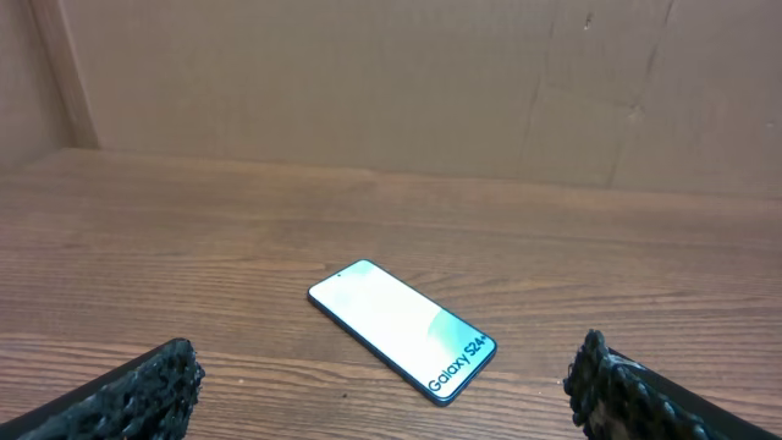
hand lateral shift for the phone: right: 29 mm
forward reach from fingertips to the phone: 166 mm
